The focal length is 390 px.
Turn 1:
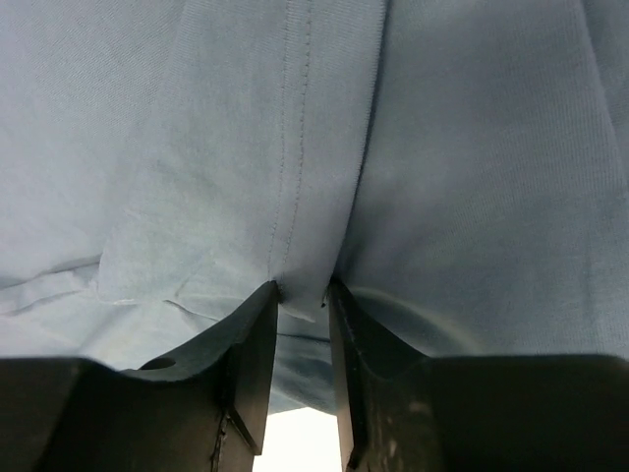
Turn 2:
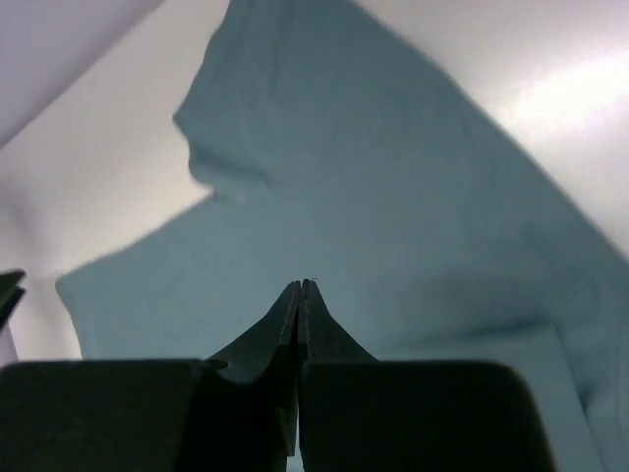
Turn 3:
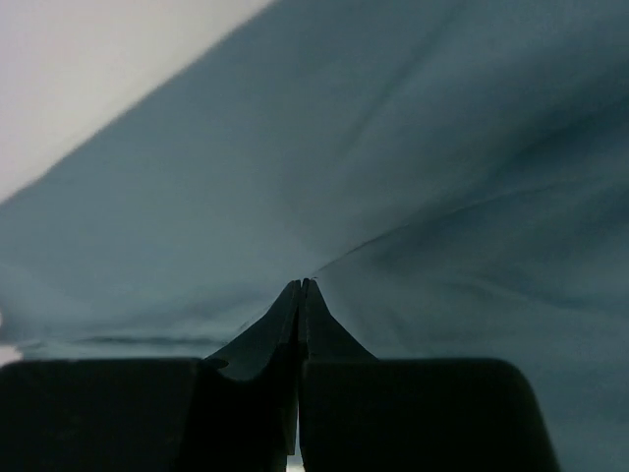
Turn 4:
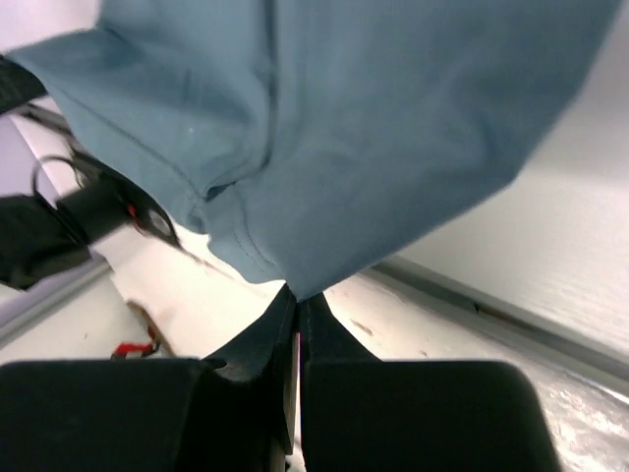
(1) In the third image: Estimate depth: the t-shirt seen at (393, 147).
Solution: The camera is 5.8 in from the t-shirt seen at (393, 147).
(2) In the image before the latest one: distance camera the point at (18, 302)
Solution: Somewhere near 13.9 in.
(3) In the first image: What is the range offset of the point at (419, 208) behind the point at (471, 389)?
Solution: Around 3.3 in deeper.
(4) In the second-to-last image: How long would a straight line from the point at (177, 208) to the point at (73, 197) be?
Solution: About 3.4 in, straight-line.
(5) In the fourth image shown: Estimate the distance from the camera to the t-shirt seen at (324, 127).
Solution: It's roughly 7.6 in from the lens.
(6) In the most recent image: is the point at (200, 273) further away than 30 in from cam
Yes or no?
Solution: No.
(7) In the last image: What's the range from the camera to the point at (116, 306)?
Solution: The camera is 33.9 in from the point at (116, 306).
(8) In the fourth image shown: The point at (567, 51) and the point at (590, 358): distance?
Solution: approx 5.5 in
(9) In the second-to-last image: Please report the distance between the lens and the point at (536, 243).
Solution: 5.7 in, roughly.
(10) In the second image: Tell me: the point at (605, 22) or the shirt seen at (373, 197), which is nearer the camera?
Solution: It's the point at (605, 22).
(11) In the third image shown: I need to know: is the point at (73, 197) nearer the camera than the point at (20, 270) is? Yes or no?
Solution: Yes.
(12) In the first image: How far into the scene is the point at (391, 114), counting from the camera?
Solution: The point at (391, 114) sits about 4.2 in away.
